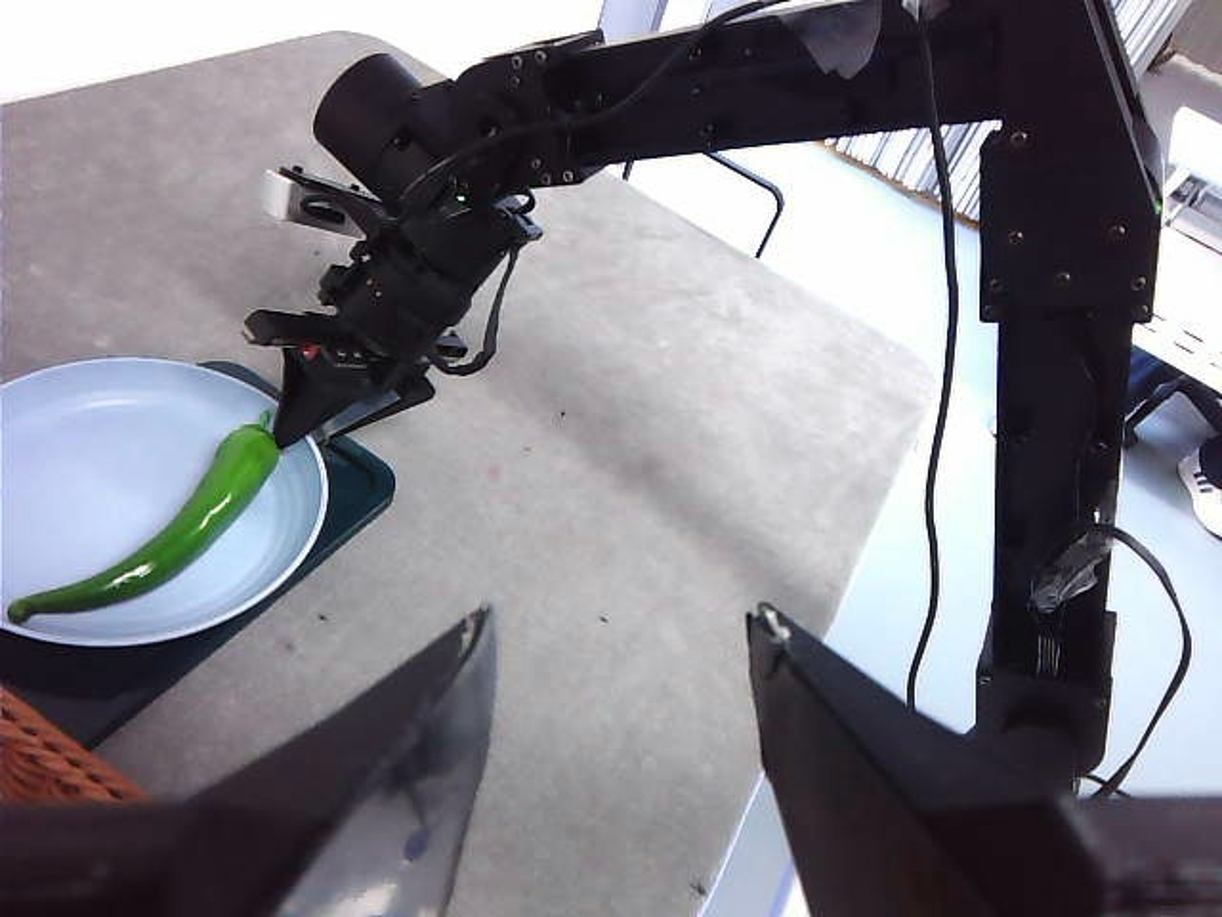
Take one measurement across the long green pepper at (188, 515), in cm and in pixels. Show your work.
Real span ≈ 14.1 cm
Edge pixels: (65, 612), (275, 447)
Span in the image = sqrt((275 - 65)^2 + (612 - 447)^2) = 267 px
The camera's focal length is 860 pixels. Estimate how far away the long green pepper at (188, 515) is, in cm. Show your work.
Depth = focal length * real span / span in the image = 860 * 14.1 / 267 = 45.4 cm
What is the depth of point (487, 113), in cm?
42.1
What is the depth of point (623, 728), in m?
0.50
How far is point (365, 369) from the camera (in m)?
0.50
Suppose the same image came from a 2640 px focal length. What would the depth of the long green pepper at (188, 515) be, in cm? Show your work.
Depth = focal length * real span / span in the image = 2640 * 14.1 / 267 = 139.4 cm
